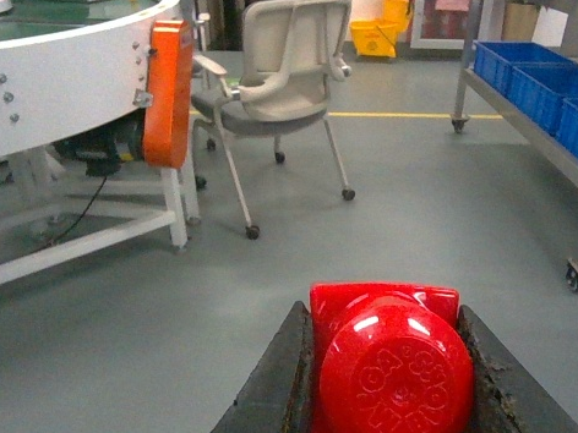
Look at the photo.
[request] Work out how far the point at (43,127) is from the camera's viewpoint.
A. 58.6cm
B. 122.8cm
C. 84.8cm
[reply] B
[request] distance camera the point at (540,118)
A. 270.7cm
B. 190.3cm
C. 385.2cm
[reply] B
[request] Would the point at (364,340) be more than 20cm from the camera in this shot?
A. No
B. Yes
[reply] A
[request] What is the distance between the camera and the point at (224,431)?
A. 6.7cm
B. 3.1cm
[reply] A
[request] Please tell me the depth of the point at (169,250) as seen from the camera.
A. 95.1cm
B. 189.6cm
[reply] B
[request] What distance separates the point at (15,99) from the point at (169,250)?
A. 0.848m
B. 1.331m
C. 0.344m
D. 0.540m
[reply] A
